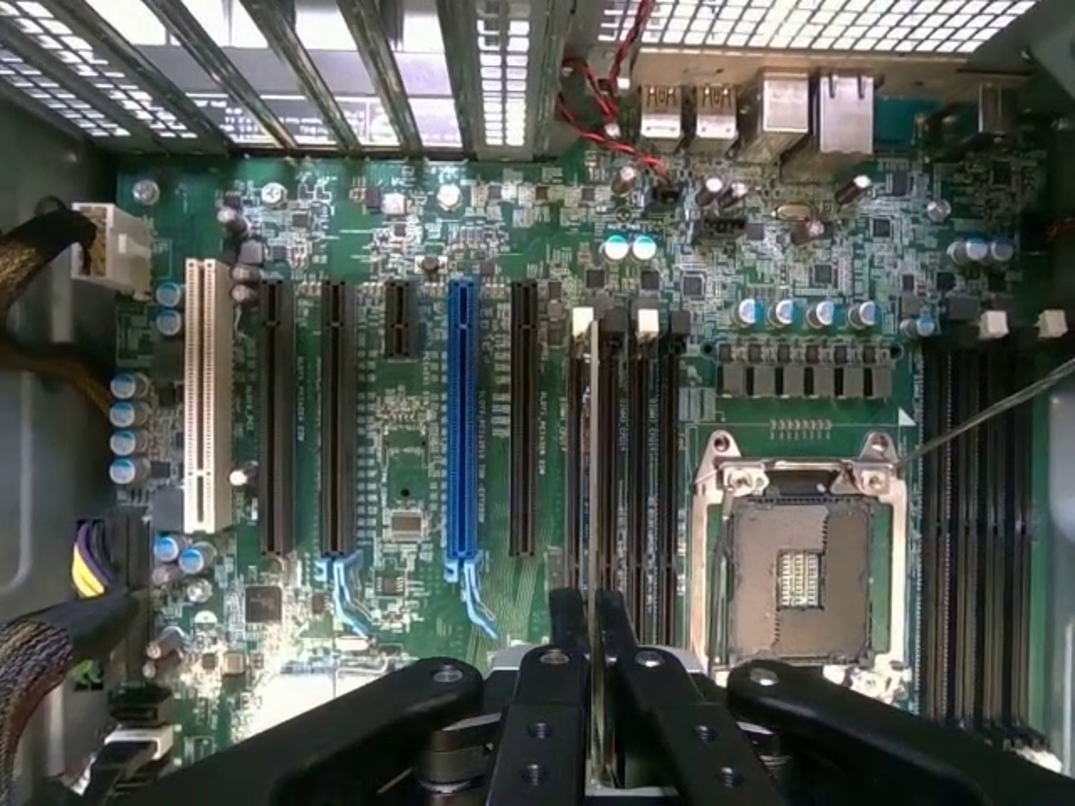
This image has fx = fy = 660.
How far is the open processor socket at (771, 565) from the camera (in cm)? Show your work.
Real span ≈ 7.6 cm
Opposite edges: (691, 565), (906, 565)
Span in the image = 906 − 691 = 215 px
Distance = focal length × real span ÷ span in the image = 660 × 7.6 ÷ 215 = 23.3 cm
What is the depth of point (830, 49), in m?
0.188
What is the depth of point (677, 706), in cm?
9.2
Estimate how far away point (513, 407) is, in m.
0.215
